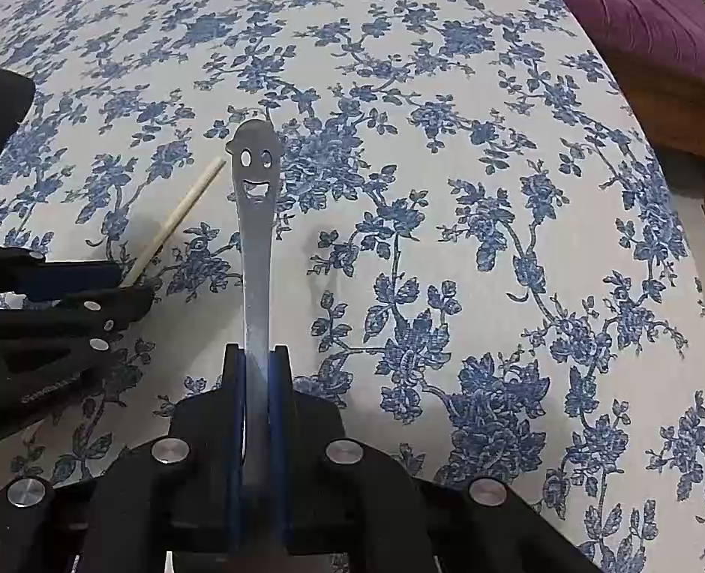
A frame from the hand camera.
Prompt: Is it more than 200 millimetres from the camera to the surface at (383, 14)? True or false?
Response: True

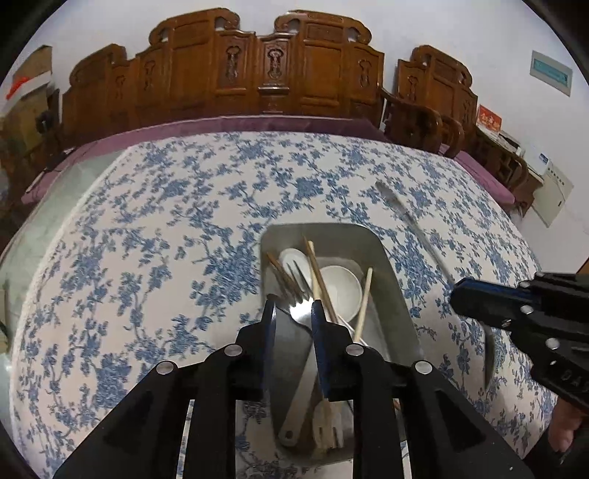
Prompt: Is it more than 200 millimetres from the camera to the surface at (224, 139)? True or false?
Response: True

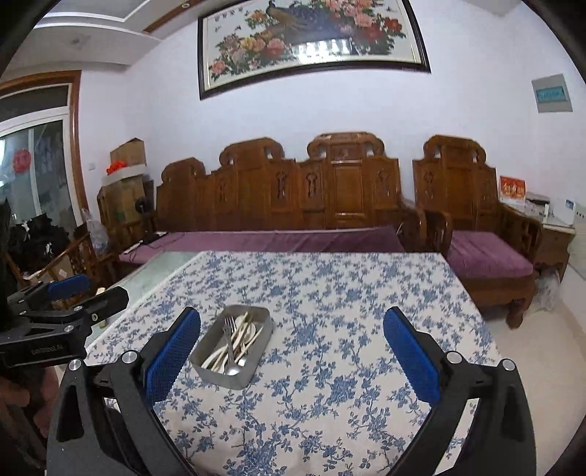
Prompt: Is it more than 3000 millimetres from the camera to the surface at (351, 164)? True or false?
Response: False

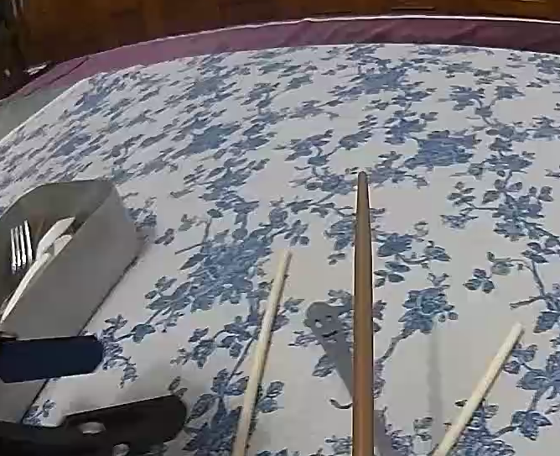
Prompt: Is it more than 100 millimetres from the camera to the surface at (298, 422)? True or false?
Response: True

